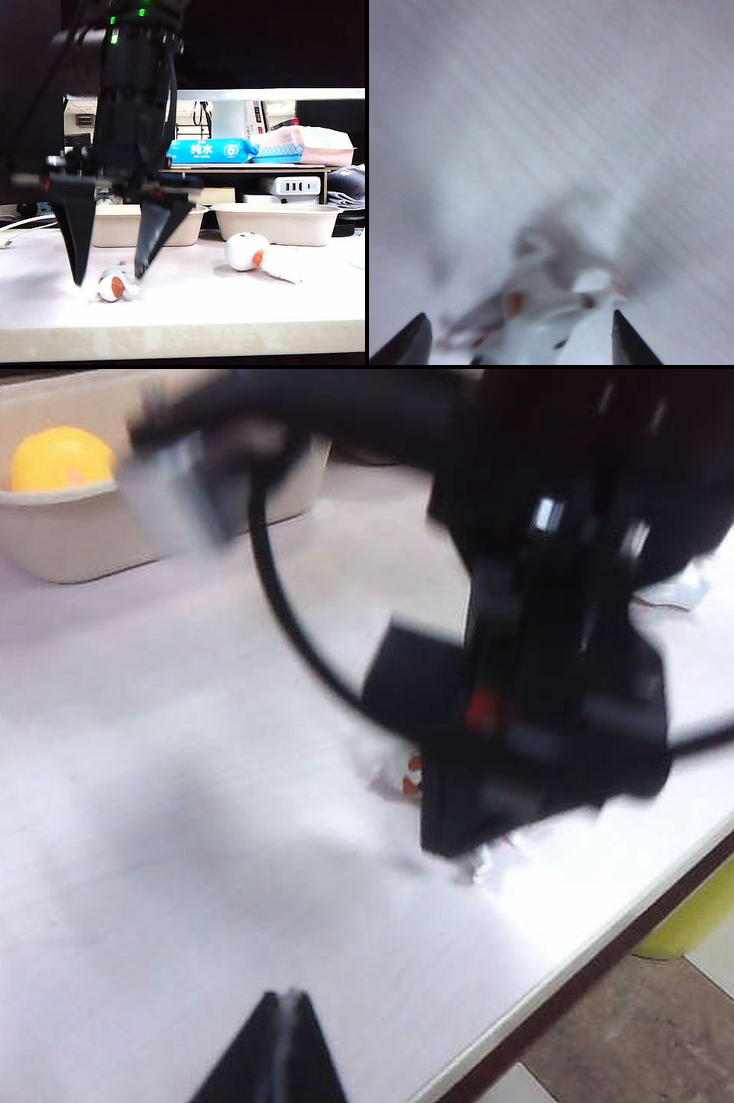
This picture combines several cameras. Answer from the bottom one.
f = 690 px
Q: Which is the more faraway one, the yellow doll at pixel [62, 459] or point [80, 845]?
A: yellow doll at pixel [62, 459]
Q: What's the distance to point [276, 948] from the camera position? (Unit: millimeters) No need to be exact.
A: 190
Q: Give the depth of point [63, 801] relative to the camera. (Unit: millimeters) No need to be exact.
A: 219
